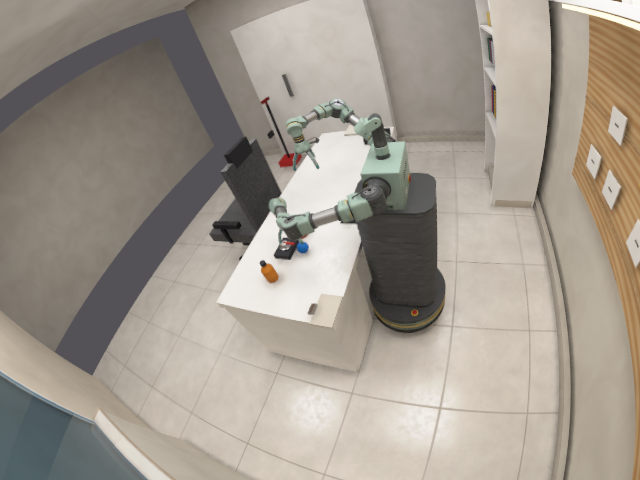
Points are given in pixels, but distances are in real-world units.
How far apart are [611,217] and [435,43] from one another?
2.81 metres

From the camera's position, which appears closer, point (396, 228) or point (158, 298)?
point (396, 228)

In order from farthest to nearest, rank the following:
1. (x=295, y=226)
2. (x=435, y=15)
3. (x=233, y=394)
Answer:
(x=435, y=15) → (x=233, y=394) → (x=295, y=226)

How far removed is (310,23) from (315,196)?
92.93 inches

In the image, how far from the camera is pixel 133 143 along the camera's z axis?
4.27 m

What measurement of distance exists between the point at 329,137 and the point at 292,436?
8.634ft

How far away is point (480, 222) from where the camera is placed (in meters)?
2.39

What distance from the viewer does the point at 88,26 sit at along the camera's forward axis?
4.963 ft

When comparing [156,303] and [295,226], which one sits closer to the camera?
[295,226]

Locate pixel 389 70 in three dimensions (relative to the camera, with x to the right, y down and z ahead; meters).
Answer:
(0.875, -2.135, 3.095)

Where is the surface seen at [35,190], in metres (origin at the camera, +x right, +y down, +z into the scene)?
(-4.218, -0.734, 2.690)

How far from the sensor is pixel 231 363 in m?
2.15

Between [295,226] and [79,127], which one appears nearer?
[295,226]

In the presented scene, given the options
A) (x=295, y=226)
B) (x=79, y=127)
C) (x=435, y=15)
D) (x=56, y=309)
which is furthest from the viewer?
(x=79, y=127)

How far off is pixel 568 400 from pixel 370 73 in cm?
370.5

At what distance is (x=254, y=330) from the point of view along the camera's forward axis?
1.83 metres

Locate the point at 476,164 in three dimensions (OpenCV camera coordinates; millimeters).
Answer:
(1866, -900, 2980)

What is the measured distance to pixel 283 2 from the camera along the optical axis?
273.3 cm

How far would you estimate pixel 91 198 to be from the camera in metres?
3.63

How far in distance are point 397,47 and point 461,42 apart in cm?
78.9

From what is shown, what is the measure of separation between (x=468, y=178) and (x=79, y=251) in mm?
5648

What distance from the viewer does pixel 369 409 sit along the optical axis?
1.62m

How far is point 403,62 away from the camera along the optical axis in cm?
295.2
